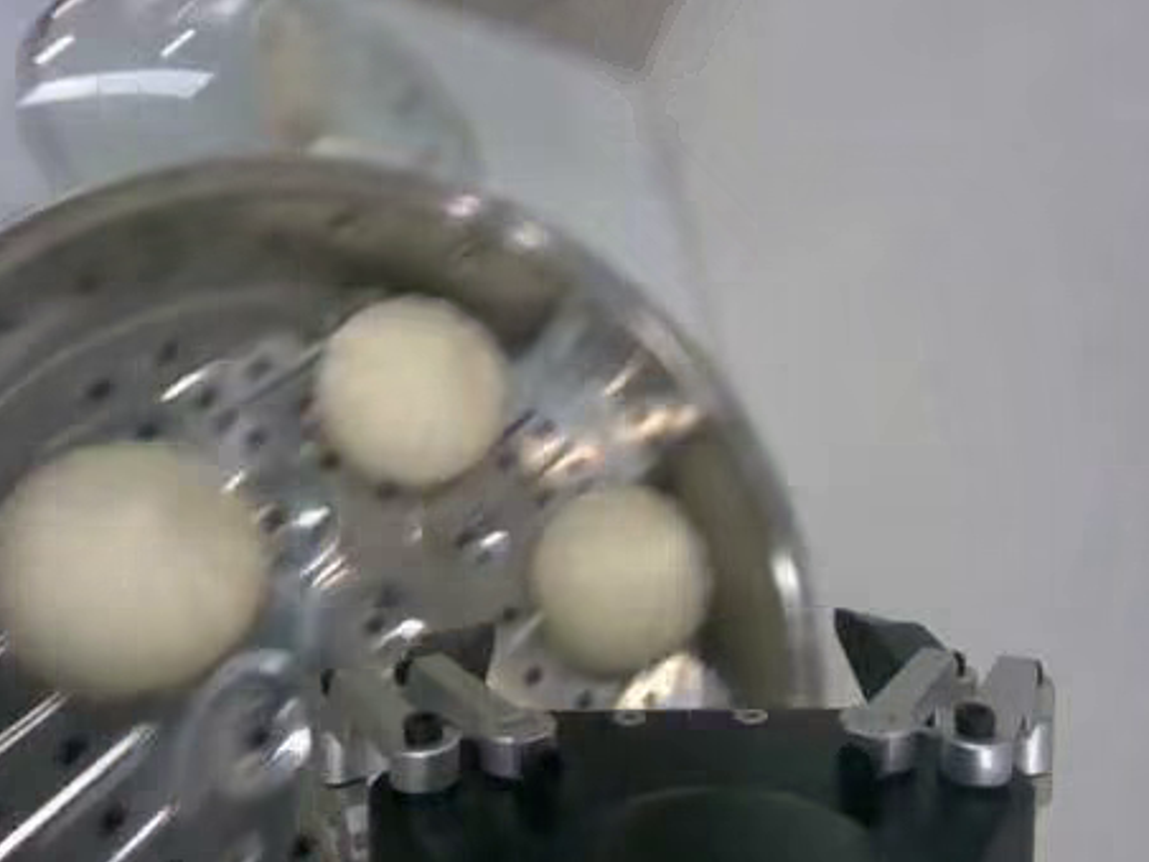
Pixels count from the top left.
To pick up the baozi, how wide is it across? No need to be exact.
About 7 cm.

